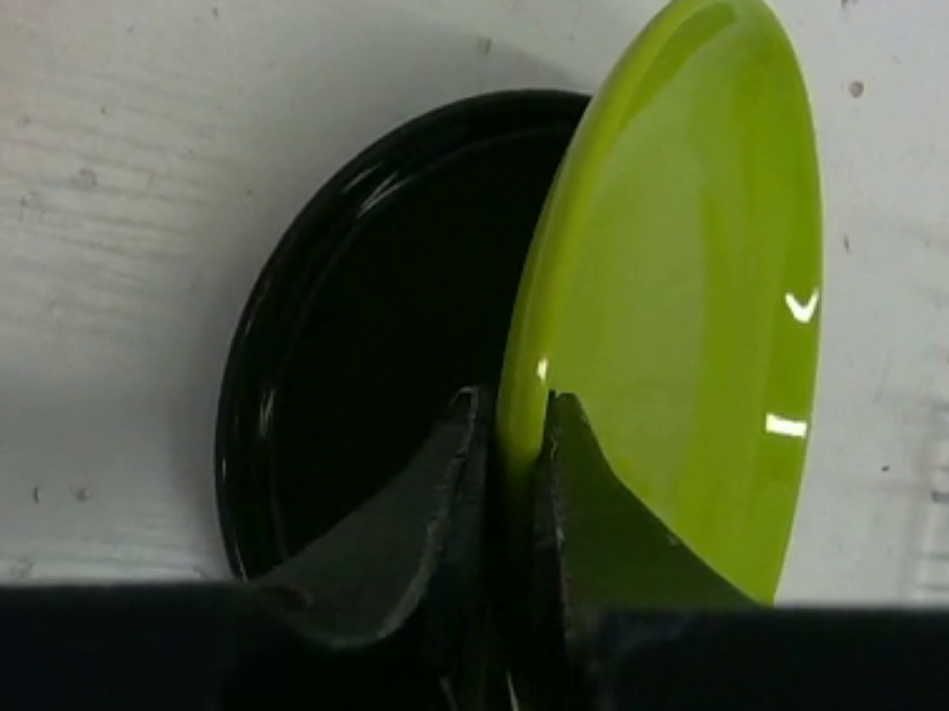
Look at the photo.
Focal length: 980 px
Does a forward translation of 7 centimeters carry the gripper's fingertips past the point level with the green plate seen at x=667, y=309? Write 1 for yes and 0 for no.
Answer:
1
Would the fingers be to the right of the green plate seen at x=667, y=309 in this picture? Write 1 for yes and 0 for no.
Answer:
0
